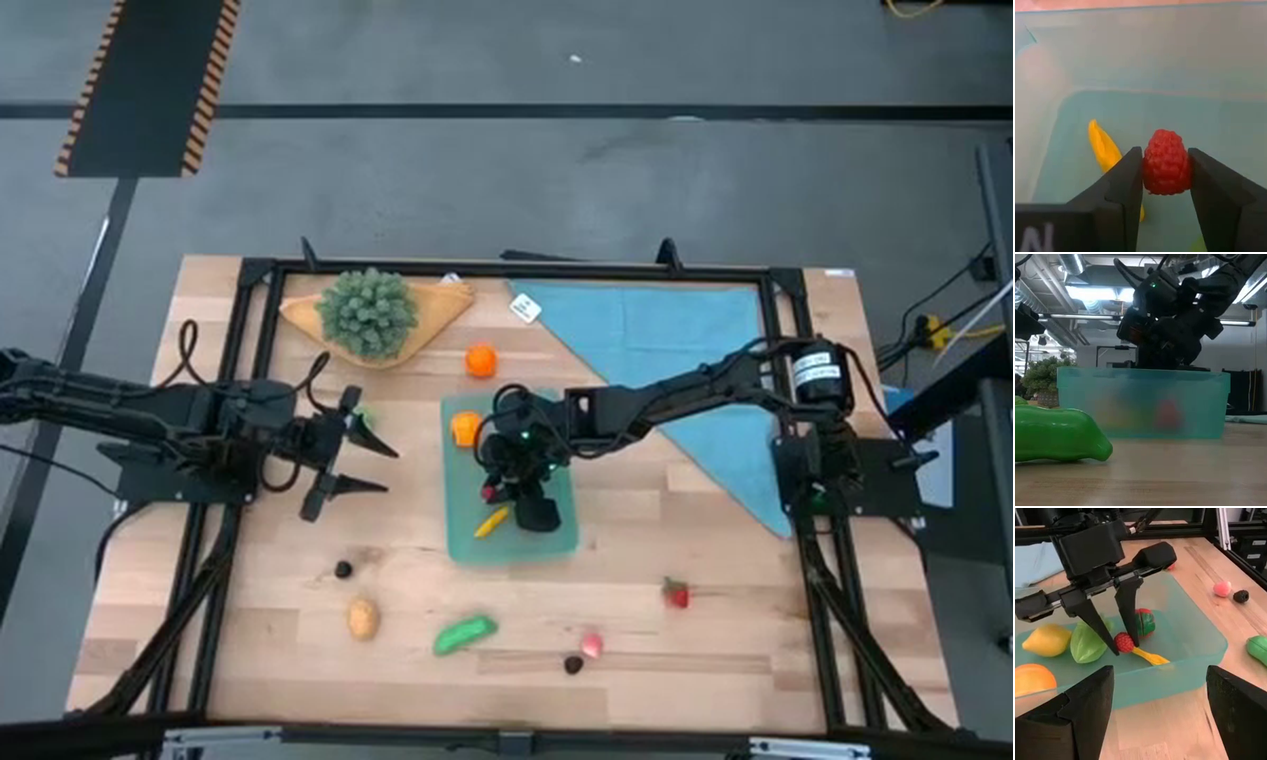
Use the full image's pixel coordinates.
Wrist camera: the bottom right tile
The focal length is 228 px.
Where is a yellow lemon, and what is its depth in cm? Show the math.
Pixel: (1049, 639)
Endpoints: (1030, 633), (1067, 646)
Size in the image = sqrt((1067 - 1030)^2 + (646 - 633)^2) = 39 px
Actual size: about 4.7 cm
Depth = focal length * actual size / size in the image = 228 * 4.7 / 39 = 27.5 cm
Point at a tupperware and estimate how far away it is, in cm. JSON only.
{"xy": [1209, 641], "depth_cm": 27.8}
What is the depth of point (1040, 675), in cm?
22.3
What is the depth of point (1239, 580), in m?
0.48
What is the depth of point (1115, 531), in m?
0.20
